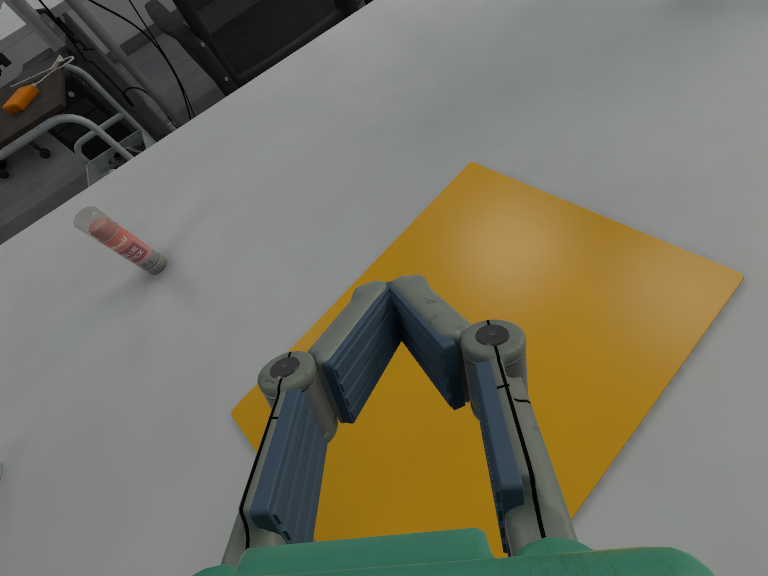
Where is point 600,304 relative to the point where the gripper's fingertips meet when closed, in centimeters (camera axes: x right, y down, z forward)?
(14.6, 0.1, 13.7)

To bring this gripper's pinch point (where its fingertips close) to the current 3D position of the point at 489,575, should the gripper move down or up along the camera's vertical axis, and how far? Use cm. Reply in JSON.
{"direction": "down", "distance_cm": 1.7}

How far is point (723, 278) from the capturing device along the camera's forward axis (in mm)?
248

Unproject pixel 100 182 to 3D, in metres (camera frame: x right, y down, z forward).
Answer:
(-0.422, -0.157, 0.567)

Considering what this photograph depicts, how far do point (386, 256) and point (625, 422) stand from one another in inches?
8.29

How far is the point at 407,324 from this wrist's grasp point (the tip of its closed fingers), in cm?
1.1

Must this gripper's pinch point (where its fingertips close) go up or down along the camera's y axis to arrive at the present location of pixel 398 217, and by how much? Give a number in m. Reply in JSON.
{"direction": "up", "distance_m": 0.077}

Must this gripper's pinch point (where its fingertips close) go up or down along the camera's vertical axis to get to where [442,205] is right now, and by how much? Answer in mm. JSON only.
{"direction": "up", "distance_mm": 86}

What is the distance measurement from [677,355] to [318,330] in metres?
0.253

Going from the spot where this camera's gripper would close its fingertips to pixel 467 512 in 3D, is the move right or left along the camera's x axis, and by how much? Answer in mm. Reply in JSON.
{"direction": "right", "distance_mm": 46}

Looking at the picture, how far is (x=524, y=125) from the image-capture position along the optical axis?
1.210ft

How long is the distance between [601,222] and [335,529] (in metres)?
0.290

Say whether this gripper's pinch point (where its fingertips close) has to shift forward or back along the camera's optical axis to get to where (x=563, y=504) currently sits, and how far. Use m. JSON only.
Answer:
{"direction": "back", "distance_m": 0.066}

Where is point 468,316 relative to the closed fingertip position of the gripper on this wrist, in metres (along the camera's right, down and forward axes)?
(0.060, 0.011, 0.162)

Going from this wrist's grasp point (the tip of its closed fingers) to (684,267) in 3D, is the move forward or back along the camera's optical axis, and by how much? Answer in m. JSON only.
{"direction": "forward", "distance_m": 0.132}

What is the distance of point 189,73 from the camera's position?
8.154 ft

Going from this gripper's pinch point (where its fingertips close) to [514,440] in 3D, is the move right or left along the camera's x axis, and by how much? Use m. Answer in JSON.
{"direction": "right", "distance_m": 0.019}

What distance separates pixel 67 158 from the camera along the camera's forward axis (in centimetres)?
241.5

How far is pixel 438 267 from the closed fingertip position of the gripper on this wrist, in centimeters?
19.7

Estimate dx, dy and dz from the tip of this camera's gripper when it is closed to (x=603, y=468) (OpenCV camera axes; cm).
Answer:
(12.2, 9.3, 9.3)
